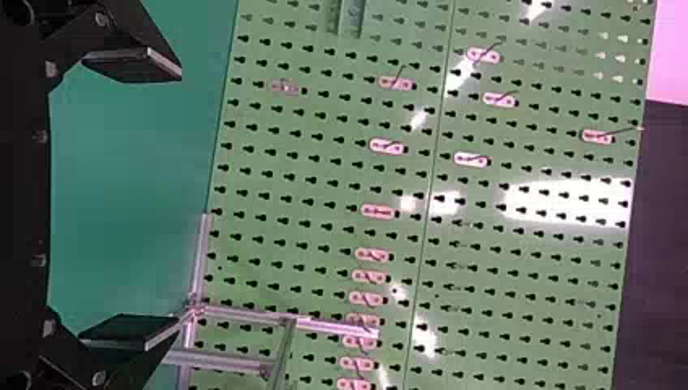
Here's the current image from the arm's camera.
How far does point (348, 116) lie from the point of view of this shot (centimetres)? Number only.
80.4
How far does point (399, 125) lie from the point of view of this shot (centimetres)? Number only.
81.0
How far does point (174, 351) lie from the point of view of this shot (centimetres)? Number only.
54.2
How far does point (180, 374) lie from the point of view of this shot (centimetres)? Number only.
76.3
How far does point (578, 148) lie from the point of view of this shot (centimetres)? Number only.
83.0
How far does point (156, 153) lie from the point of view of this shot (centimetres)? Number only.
53.6
